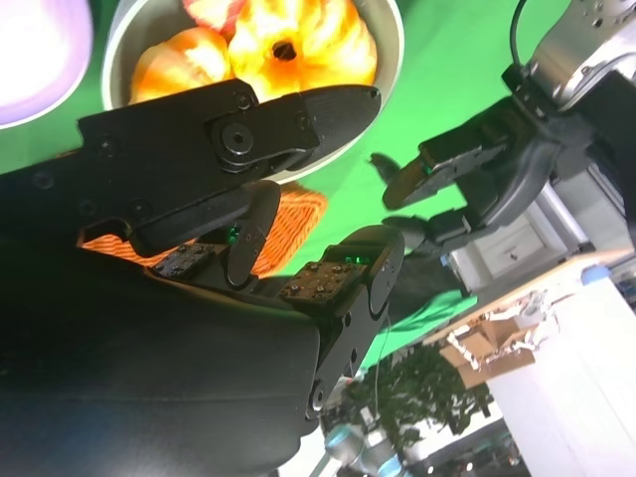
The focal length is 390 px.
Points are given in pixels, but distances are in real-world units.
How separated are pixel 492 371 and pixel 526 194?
2260 millimetres

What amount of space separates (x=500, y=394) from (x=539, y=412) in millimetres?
237

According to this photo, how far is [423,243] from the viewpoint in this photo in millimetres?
301

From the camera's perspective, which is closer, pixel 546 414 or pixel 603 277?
pixel 603 277

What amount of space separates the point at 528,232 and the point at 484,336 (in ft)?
1.975

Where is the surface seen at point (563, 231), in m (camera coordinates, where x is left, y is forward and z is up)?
(-1.145, 1.812, 0.031)

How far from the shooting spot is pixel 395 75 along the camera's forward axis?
284 millimetres

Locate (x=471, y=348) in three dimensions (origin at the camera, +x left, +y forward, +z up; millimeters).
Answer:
(-840, 2158, -620)

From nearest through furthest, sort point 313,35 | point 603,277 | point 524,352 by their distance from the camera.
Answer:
point 313,35
point 603,277
point 524,352

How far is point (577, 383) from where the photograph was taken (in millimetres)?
2015

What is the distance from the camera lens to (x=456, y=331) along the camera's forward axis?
213.6 cm

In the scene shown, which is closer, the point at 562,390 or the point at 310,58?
the point at 310,58

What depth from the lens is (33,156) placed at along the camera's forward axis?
33.6 centimetres

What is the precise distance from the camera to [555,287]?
189.7cm

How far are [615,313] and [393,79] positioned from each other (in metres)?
2.132

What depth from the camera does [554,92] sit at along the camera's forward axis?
0.238 m

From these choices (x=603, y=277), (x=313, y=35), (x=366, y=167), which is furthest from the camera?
(x=603, y=277)

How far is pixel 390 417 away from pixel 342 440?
8.670 feet

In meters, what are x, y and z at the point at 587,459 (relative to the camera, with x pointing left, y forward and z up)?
(-1.414, 2.035, -1.179)

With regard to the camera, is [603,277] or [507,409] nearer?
[603,277]

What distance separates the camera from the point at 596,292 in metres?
1.902

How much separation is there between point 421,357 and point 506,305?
2490mm

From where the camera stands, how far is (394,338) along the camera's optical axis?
1247 mm
